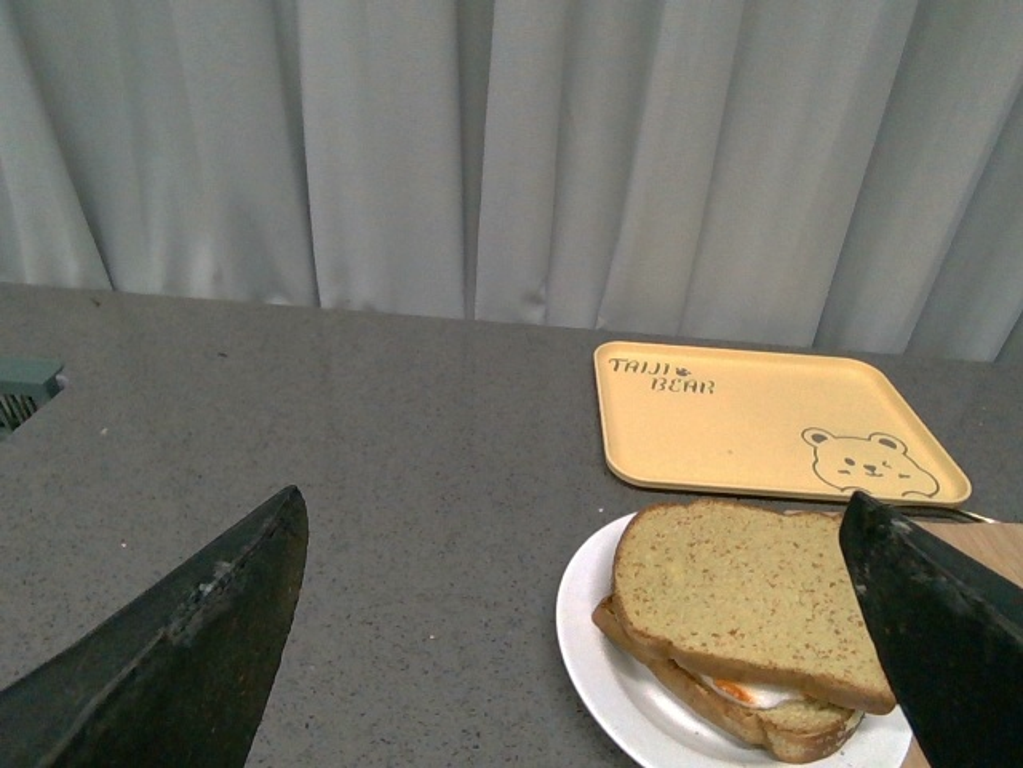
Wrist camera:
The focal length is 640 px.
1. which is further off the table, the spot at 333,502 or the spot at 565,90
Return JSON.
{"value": "spot at 565,90"}
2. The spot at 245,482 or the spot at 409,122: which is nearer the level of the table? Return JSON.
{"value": "spot at 245,482"}
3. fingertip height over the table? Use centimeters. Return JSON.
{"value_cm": 27.1}
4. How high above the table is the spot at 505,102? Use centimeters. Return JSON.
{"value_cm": 24.6}
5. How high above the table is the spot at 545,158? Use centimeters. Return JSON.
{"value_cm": 19.5}
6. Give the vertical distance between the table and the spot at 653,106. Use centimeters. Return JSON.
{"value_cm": 25.2}
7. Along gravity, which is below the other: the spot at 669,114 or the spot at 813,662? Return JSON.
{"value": "spot at 813,662"}
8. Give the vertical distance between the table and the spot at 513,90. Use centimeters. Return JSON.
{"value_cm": 25.7}
